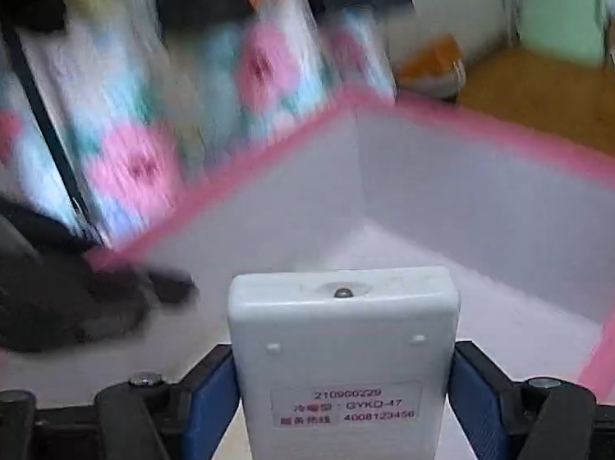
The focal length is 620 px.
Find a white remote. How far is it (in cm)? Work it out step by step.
Location: (343, 361)
Endpoints: (243, 404), (444, 396)
Apparent size = sqrt((444 - 243)^2 + (404 - 396)^2) = 201 px
Physical size: about 4.3 cm
Distance = focal length * physical size / apparent size = 620 * 4.3 / 201 = 13.3 cm
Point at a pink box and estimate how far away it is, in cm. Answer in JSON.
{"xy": [548, 234], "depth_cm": 31.9}
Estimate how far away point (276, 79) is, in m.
1.138
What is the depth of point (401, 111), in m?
0.344
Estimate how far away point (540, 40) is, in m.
2.373
